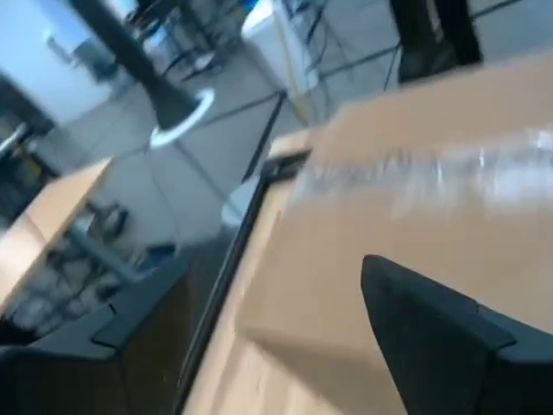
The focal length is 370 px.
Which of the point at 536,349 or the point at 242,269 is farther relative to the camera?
the point at 242,269

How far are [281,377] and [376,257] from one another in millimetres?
481

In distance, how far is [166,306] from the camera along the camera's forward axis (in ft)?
0.250

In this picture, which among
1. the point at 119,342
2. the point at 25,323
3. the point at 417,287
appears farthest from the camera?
the point at 25,323

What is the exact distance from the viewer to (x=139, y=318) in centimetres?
6.5

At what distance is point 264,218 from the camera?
2.645 ft

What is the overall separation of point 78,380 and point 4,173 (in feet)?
10.040

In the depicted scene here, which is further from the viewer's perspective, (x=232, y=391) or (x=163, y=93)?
(x=163, y=93)

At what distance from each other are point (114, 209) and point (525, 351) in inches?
122.01

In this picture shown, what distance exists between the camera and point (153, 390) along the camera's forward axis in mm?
71

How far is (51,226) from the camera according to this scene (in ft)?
5.171

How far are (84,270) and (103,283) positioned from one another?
0.335 m

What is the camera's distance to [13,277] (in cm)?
141.8

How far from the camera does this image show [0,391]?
0.033 metres

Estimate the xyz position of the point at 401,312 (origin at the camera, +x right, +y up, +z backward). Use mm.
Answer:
(28, -24, -87)

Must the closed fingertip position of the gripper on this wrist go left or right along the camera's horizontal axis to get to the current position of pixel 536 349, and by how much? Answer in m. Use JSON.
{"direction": "right", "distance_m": 0.039}

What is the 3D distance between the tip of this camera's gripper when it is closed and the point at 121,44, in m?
1.631

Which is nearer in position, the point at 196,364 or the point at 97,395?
the point at 97,395

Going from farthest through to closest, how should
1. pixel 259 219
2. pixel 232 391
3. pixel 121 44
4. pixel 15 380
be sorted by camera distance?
1. pixel 121 44
2. pixel 259 219
3. pixel 232 391
4. pixel 15 380

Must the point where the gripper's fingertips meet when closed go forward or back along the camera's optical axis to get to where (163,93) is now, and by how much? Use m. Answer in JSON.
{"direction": "forward", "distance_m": 1.493}

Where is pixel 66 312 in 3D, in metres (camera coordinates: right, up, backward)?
(-1.367, -0.685, -2.300)

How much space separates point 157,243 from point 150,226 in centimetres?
24.6

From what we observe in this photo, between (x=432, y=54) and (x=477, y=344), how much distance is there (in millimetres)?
639

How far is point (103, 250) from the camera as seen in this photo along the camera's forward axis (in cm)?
198.6

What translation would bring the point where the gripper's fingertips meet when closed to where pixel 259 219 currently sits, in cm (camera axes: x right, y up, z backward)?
(-4.0, -0.6, -70.0)

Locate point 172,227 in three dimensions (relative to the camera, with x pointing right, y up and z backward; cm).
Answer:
(-66.7, -12.8, -232.6)

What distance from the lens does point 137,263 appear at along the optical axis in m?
2.259
